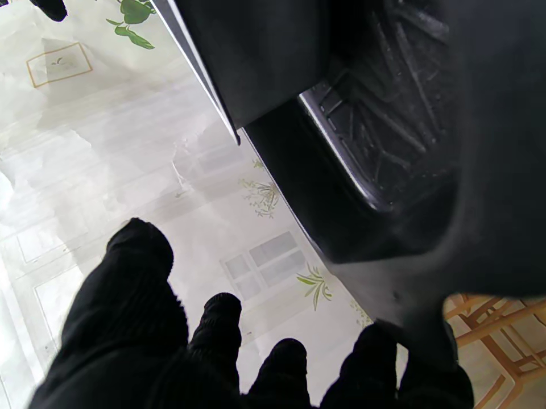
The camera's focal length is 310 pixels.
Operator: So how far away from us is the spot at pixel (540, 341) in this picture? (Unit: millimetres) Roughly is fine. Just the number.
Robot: 607
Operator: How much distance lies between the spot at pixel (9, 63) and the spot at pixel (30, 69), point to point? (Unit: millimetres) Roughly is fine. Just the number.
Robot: 52
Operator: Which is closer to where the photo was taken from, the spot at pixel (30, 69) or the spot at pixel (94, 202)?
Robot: spot at pixel (94, 202)
